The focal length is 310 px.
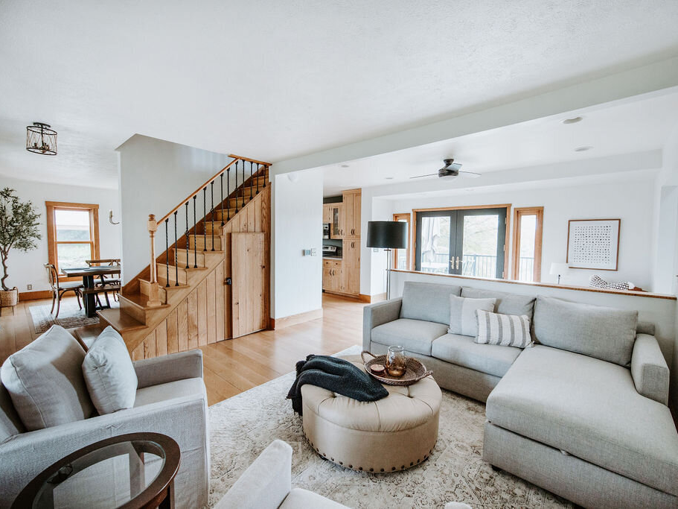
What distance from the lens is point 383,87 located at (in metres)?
2.23

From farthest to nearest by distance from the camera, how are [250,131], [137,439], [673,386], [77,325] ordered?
1. [77,325]
2. [250,131]
3. [673,386]
4. [137,439]

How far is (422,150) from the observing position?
12.4 feet

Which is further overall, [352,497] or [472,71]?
[472,71]

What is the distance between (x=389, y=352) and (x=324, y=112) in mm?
2055

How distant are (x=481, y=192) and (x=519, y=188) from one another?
679 millimetres

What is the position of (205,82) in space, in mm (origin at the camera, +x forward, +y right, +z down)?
(2179, -950, -1220)

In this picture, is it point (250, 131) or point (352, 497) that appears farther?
point (250, 131)

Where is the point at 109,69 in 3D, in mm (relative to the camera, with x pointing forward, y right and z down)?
(2024, -1511, -1217)

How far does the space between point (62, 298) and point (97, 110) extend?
6256 mm

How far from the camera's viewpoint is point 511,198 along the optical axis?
18.7ft

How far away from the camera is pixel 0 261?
6.23 m

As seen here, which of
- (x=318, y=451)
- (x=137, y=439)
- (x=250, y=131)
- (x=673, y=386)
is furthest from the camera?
(x=250, y=131)

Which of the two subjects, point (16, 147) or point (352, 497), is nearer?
point (352, 497)

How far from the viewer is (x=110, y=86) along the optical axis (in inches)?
89.1

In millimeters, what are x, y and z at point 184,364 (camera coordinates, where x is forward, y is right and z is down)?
(2077, -1046, 745)

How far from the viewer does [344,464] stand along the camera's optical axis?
1.80 m

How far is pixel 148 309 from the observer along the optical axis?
3446mm

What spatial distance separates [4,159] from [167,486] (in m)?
6.31

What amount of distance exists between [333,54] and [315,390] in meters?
2.11

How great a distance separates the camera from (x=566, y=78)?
207 centimetres

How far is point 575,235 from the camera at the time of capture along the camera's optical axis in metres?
4.99

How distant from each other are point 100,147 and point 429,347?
464cm
